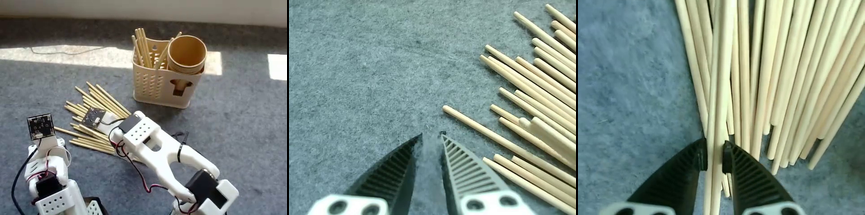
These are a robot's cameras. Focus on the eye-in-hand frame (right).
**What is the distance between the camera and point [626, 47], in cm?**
Around 12.2 centimeters.

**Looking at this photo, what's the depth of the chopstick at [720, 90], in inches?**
The chopstick at [720, 90] sits about 4.3 inches away.

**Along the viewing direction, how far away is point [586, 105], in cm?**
Maybe 13.3 centimeters.

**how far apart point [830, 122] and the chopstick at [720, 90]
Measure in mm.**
Just about 81 millimeters.

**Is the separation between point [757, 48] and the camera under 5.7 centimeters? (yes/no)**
No

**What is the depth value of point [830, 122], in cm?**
The camera is 13.7 centimeters from point [830, 122].

